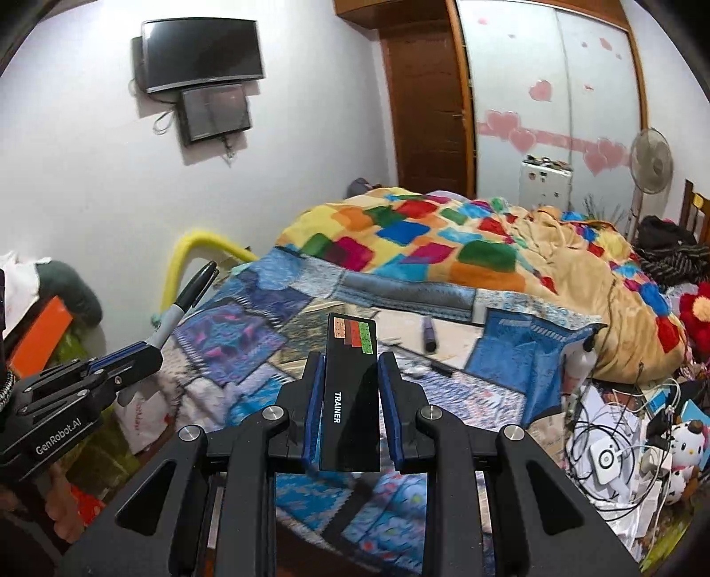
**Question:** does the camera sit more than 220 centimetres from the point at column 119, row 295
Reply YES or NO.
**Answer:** NO

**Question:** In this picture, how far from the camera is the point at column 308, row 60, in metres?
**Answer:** 1.442 metres.

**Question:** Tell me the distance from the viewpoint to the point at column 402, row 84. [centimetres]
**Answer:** Estimated at 215.2 centimetres.

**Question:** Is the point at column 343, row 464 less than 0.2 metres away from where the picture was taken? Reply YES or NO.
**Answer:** YES

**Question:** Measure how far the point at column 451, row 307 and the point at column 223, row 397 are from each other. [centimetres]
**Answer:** That's roughly 51.0 centimetres.

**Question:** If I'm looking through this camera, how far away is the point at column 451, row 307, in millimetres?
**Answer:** Its depth is about 583 millimetres.

